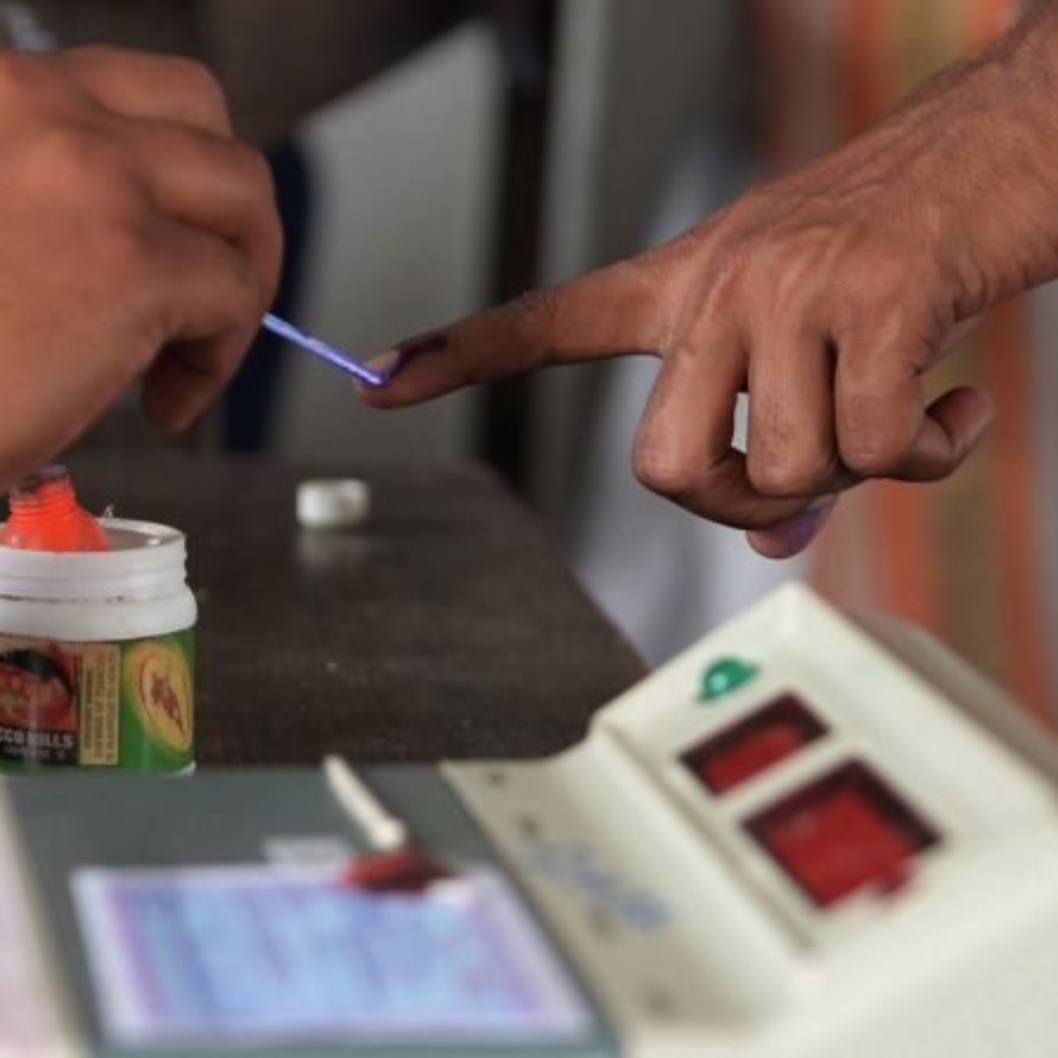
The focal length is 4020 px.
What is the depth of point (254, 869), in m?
0.70
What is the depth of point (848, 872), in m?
0.68
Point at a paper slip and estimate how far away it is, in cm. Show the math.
Location: (318, 962)
Opposite edges: (86, 943), (569, 981)
Span in pixels = √((569 − 86)² + (981 − 943)²) = 484 px
Physical span ≈ 8.0 cm
Depth = focal length × physical span / span in pixels = 4020 × 8.0 / 484 = 66.4 cm
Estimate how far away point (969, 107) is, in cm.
93.8
